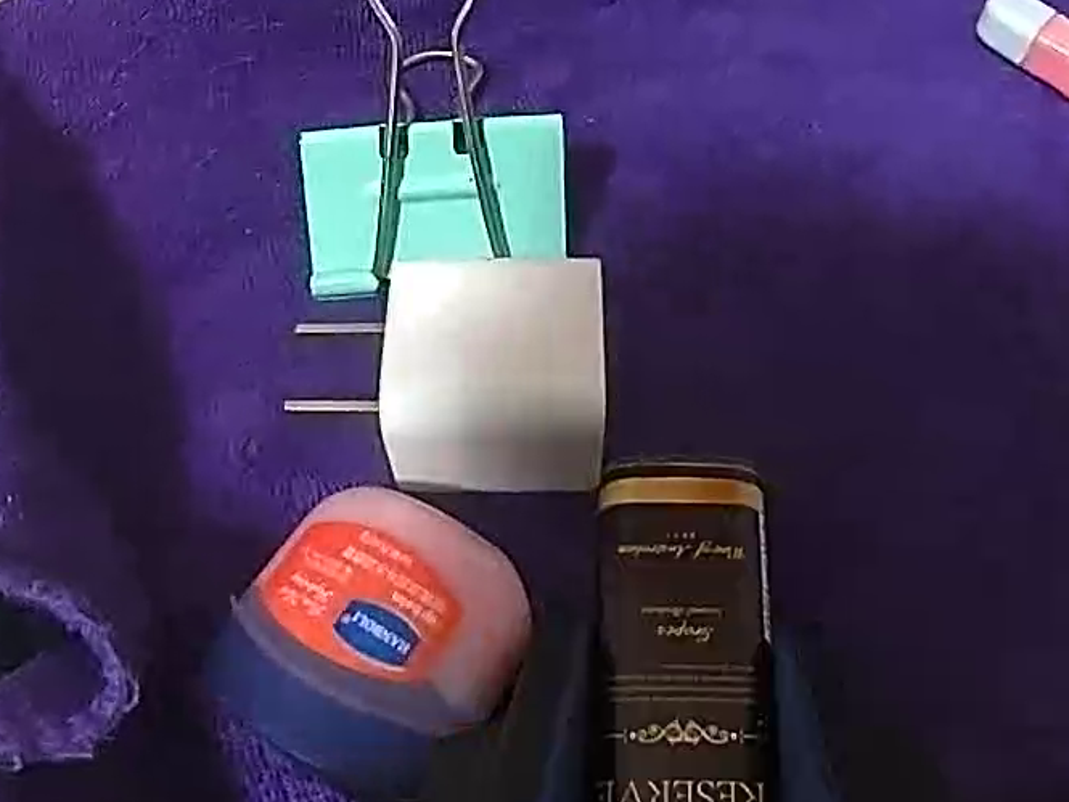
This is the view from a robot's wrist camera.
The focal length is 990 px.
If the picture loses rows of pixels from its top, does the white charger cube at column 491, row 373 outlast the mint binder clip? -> yes
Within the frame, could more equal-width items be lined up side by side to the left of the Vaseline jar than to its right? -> no
